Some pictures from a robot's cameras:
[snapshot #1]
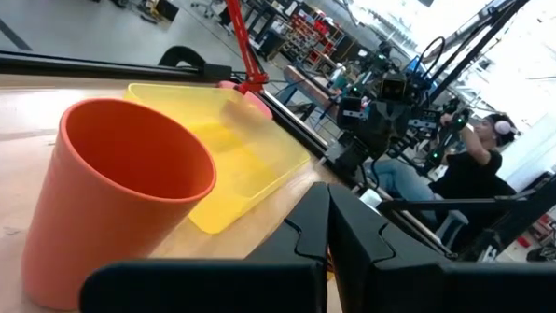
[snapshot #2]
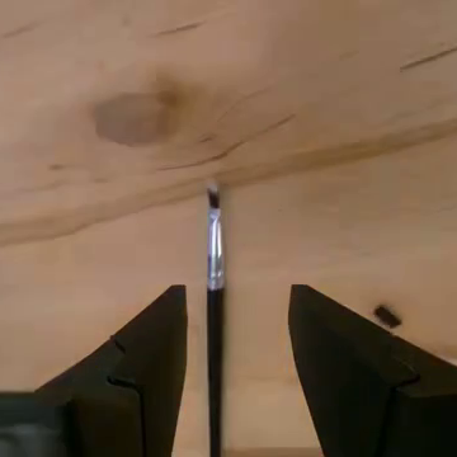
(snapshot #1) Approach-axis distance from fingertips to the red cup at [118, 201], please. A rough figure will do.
~1 inch.
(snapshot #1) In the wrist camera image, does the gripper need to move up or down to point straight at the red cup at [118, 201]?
Down.
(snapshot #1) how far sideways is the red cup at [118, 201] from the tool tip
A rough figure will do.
4 inches left.
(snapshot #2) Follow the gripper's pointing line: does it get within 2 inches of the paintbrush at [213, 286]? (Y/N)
Y.
